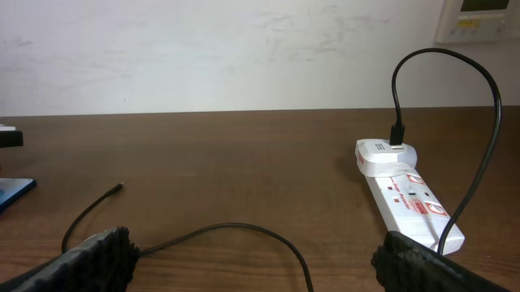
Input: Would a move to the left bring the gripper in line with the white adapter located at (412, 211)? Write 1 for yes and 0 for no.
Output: 0
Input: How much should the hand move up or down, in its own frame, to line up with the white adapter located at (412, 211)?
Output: down 11.8 cm
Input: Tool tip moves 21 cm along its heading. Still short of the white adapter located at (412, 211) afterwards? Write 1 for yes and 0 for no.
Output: 0
